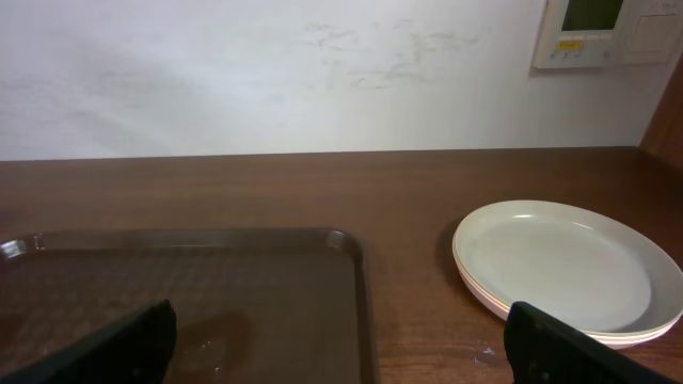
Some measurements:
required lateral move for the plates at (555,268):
right
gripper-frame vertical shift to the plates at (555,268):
5 in down
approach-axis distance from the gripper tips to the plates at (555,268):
8 in
